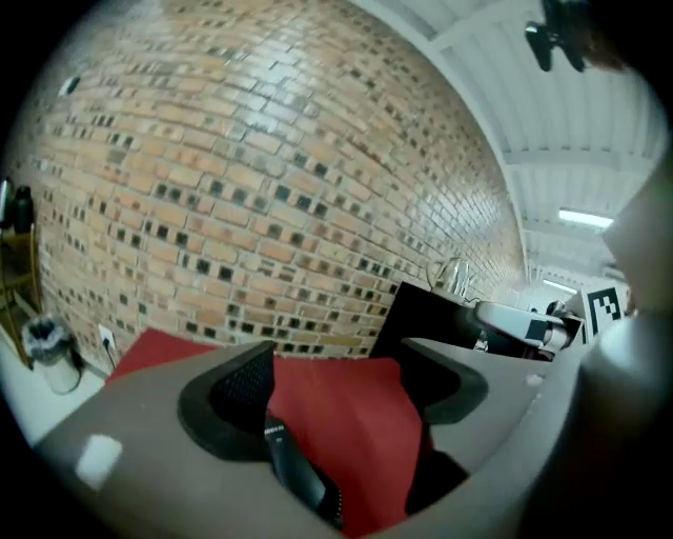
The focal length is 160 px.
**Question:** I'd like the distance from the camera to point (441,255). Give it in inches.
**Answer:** 32.7in

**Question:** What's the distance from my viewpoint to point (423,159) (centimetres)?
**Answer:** 62.0cm

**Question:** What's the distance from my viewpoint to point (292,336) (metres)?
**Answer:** 0.592m

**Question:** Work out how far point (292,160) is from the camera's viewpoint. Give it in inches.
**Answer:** 17.2in

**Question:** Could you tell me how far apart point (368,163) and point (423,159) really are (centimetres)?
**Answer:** 33.2cm

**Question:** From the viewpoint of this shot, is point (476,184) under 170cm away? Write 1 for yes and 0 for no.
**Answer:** 1

